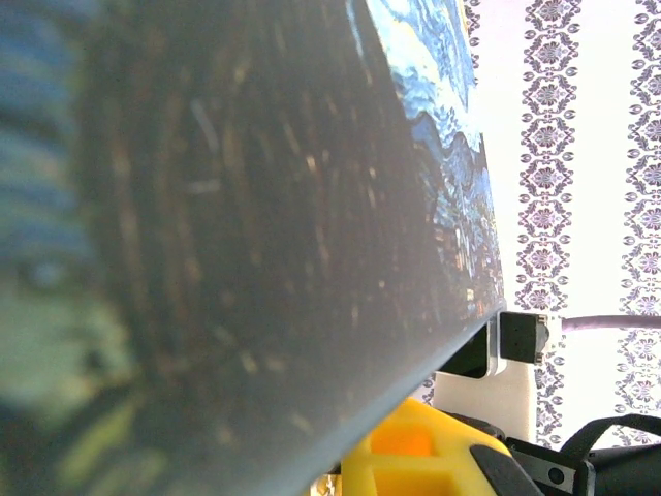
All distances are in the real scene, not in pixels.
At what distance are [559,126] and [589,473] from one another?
0.56 meters

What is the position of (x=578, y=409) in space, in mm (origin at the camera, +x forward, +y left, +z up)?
(588, -373, -231)

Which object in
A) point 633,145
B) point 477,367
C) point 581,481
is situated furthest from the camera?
point 633,145

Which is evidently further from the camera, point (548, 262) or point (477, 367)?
point (548, 262)

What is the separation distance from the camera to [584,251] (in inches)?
22.80

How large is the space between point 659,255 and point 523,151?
0.23 m

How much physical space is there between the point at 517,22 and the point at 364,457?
2.339 feet

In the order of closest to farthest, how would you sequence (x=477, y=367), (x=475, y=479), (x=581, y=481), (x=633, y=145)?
(x=475, y=479)
(x=581, y=481)
(x=477, y=367)
(x=633, y=145)

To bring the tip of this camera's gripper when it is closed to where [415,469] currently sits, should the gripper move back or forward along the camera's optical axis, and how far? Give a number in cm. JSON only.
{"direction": "back", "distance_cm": 3.5}

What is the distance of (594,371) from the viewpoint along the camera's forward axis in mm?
579

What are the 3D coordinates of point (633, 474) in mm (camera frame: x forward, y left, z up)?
(199, -154, -111)

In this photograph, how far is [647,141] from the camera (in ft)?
1.80

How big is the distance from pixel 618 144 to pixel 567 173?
2.83 inches

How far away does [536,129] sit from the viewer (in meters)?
0.59

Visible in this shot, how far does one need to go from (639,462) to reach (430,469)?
216 mm

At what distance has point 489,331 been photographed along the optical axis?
19.3 centimetres

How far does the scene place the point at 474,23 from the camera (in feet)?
2.03

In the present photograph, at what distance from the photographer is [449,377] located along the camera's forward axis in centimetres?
21.1

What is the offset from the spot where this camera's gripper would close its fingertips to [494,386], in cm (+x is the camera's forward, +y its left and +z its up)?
(10.7, -8.4, -3.3)

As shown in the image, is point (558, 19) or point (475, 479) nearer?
point (475, 479)

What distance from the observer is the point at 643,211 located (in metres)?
0.55

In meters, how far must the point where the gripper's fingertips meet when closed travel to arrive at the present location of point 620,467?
0.20

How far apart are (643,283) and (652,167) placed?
159 mm

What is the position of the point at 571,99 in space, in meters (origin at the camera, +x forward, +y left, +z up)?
(0.578, -0.357, 0.218)

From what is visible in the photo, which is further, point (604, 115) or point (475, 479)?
point (604, 115)

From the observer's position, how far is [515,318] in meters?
0.19

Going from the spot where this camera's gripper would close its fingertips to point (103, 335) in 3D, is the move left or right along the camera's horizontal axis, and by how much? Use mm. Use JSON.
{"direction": "left", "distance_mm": 22}
